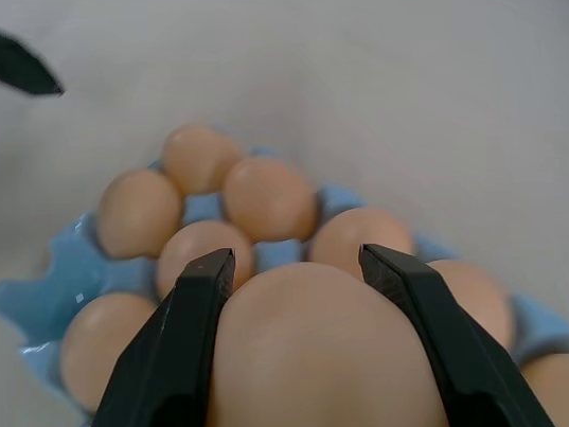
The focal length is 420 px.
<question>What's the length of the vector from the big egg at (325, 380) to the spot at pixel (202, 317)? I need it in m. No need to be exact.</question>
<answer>0.02 m</answer>
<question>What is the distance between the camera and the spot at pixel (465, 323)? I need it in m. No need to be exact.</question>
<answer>0.07 m</answer>
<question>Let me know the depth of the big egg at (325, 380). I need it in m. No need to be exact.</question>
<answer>0.06 m</answer>
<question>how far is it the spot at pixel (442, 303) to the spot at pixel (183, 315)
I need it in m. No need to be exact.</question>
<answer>0.04 m</answer>
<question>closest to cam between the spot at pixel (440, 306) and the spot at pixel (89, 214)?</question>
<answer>the spot at pixel (440, 306)</answer>
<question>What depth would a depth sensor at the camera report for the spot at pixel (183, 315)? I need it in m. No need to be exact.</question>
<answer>0.07 m</answer>
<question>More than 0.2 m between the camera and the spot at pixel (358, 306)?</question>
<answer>no</answer>
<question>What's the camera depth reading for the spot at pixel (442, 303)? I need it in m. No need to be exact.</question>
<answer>0.07 m</answer>
